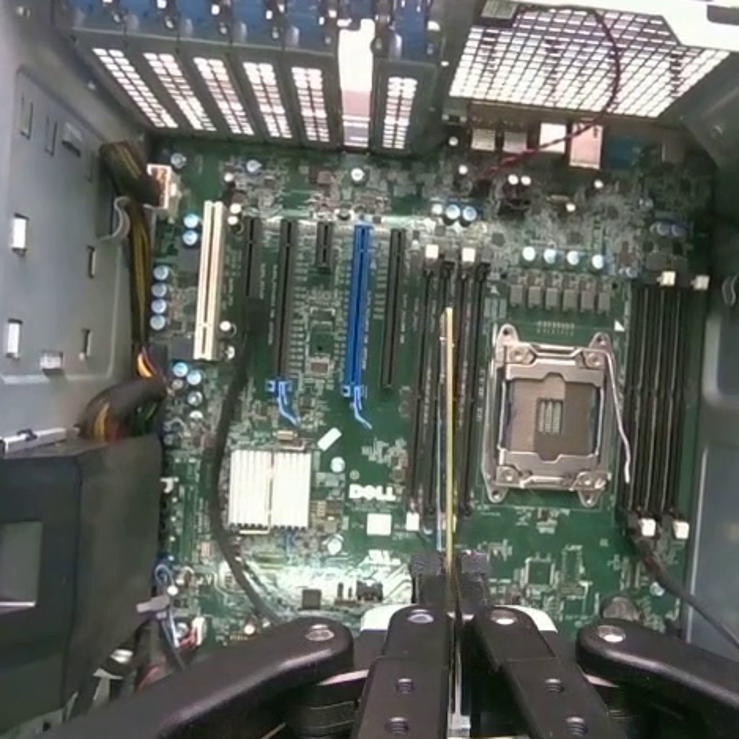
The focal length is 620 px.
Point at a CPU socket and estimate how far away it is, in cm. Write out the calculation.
Pixel: (549, 410)
Edges: (545, 488), (553, 345)
Size in pixels = √((553 − 545)² + (488 − 345)²) = 143 px
Physical size ≈ 8.3 cm
Distance = focal length × physical size / size in pixels = 620 × 8.3 / 143 = 36.0 cm
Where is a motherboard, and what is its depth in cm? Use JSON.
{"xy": [462, 276], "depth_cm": 35.5}
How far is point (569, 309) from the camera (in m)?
0.364
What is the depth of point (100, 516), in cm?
25.3
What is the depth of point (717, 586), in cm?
34.5
